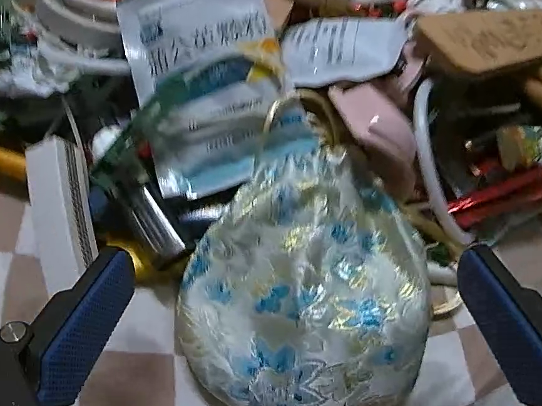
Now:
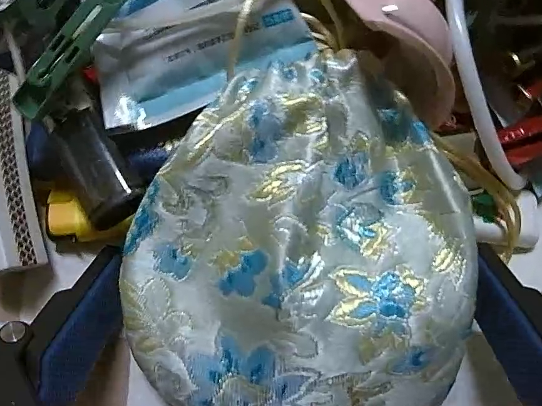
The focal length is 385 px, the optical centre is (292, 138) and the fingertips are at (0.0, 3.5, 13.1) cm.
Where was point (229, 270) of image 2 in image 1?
[262, 297]
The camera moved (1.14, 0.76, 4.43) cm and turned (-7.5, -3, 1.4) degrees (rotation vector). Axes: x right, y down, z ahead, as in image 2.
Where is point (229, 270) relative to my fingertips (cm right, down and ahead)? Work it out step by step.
Same point in image 1: (262, 297)
Lens distortion: small
Corrected for the turn = (262, 297) rotated by (7.5, 3, -1.4) degrees = (286, 241)
Shift in x = 286 - 229 = 57 px
Pixels from centre = 286 - 292 = -6 px
Depth = (focal length * move right - pixels from centre * move ahead) / shift = (385 * 1.14 - (-6) * 4.43) / 57 = (438.9 - (-26.58)) / 57 = 465.48 / 57 = 8.2 cm
Right of the camera = (x - centre x) * depth / focal length = (229 - 292) * 8.2 / 385 = -1.3 cm
Down from the camera = (y - centre y) * depth / focal length = (270 - 138) * 8.2 / 385 = 2.8 cm
Offset = (right, down, depth) - fingertips = (-1.3, 2.8, 8.2) - (0.0, 3.5, 13.1) = (-1.3, -0.7, -4.9) cm
Between the fingers? maybe
